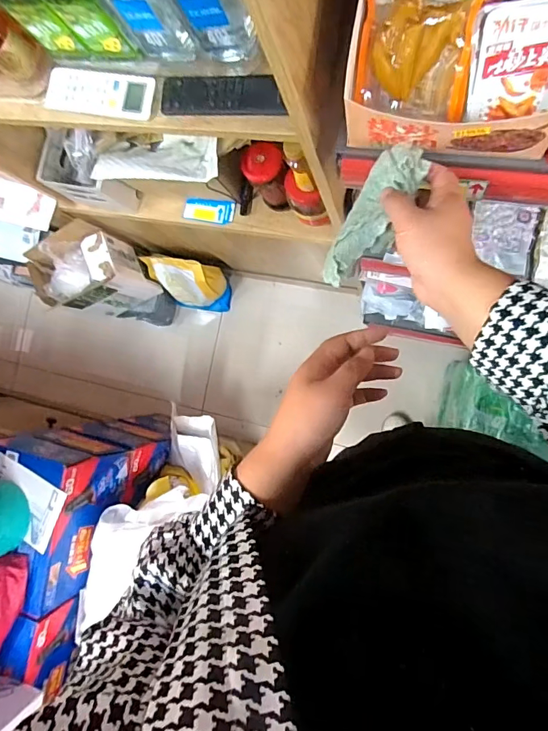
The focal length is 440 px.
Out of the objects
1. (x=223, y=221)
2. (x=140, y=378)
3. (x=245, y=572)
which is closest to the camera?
(x=245, y=572)

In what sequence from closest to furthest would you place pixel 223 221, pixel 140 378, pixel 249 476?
pixel 249 476 → pixel 223 221 → pixel 140 378

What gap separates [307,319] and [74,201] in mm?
762

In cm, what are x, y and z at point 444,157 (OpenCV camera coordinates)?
(16.9, -20.7, 43.6)

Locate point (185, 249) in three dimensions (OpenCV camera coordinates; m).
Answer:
(-0.267, -0.349, 1.328)

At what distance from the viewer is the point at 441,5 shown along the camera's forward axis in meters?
0.36

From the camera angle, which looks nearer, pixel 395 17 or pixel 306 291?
pixel 395 17

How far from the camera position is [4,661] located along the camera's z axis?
0.84m

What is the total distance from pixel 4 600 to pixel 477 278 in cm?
92.1

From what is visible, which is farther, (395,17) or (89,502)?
(89,502)

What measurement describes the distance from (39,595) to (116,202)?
779 millimetres

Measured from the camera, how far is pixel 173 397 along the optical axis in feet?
4.97

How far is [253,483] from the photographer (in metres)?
0.36

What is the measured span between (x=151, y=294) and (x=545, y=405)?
126.6 cm

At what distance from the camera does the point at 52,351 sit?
1783 mm

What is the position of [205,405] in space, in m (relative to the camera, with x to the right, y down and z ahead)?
(-0.231, 0.135, 1.486)

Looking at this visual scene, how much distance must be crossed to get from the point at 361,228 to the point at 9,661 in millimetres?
1006

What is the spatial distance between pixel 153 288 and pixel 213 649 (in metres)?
1.30

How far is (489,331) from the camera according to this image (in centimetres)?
33.5

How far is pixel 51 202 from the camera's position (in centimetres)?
95.0

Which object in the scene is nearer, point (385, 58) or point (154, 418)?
point (385, 58)

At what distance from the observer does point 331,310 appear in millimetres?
1404

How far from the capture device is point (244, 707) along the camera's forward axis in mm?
184
